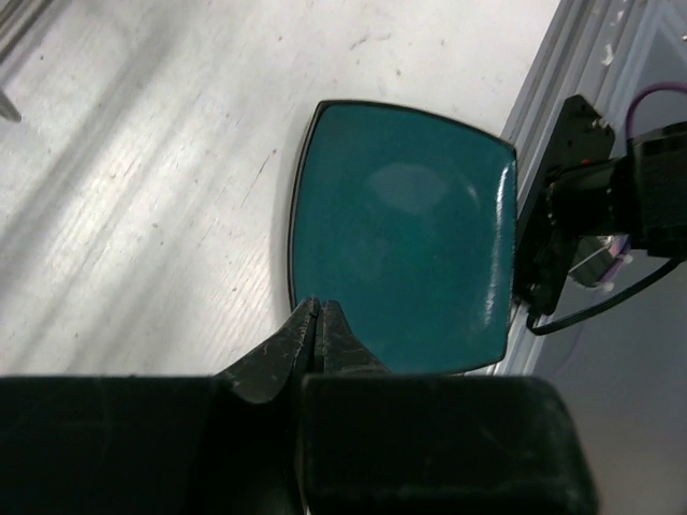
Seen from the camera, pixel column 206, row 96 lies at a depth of 24.7 cm.
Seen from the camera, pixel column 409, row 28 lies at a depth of 31.0 cm.
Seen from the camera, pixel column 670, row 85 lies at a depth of 45.9 cm.
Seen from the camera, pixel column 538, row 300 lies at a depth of 36.1 cm.
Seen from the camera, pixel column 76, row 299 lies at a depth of 22.0 cm.
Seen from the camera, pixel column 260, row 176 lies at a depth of 26.2 cm.
